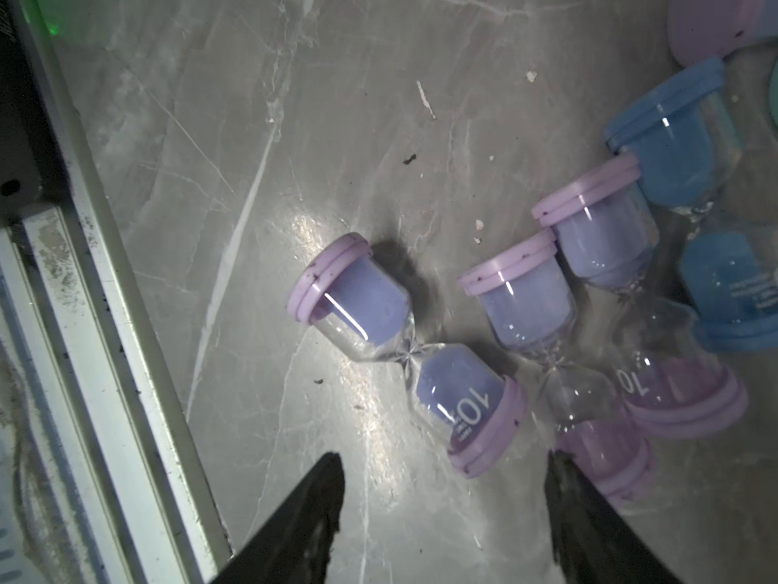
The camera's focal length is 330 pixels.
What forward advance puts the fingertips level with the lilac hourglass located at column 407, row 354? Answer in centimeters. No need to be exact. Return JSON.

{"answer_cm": 7}

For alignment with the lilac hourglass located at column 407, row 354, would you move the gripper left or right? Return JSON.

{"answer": "left"}

